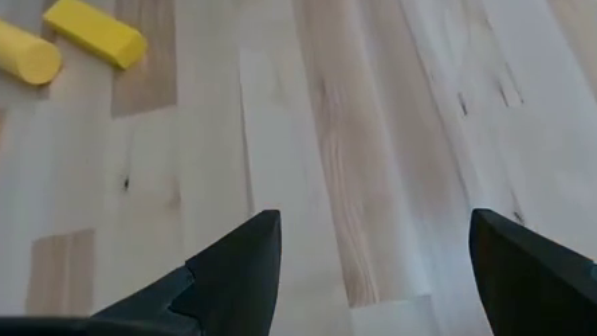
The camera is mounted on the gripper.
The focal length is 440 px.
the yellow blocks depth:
300 millimeters
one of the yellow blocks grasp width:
29 millimeters
